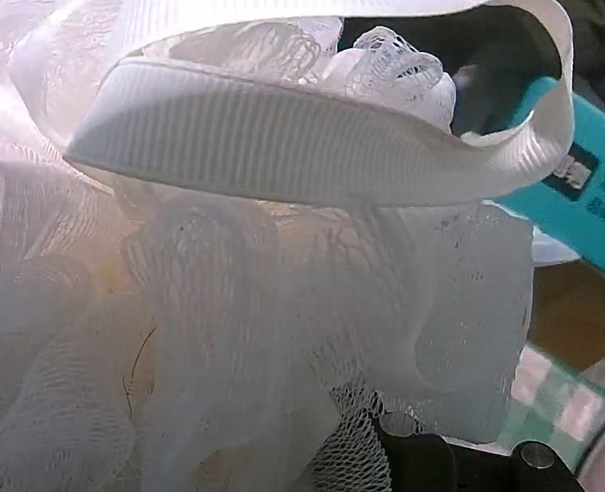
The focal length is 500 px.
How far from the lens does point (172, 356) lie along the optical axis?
0.07 metres

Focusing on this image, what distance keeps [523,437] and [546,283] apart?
27.4 cm

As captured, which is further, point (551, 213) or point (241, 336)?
point (551, 213)

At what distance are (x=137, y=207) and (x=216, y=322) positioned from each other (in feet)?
0.07

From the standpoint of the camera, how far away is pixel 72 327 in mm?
65

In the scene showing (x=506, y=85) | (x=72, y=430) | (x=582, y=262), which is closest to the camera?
(x=72, y=430)

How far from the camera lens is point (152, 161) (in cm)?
6.2

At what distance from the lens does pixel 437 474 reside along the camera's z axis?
71mm

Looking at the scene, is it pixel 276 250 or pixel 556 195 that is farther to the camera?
pixel 556 195

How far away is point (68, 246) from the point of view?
0.220ft

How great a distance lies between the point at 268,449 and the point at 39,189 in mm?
52

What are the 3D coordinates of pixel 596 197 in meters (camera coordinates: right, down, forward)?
(0.296, -0.040, 0.427)

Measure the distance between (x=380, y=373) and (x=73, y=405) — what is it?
0.159ft

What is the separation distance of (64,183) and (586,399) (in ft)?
1.25

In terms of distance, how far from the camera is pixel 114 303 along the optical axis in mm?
68

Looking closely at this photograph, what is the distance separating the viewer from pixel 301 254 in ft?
0.23

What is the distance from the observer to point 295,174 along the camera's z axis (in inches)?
2.63

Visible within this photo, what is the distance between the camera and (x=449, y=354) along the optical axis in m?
0.09

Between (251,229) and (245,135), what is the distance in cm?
1.3

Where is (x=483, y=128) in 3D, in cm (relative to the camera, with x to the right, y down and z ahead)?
(21.3, -12.7, 53.4)

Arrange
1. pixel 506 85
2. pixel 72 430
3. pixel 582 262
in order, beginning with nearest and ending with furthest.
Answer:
pixel 72 430 → pixel 506 85 → pixel 582 262

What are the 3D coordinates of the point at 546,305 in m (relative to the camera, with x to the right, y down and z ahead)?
(0.307, 0.076, 0.559)

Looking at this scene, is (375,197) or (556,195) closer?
(375,197)
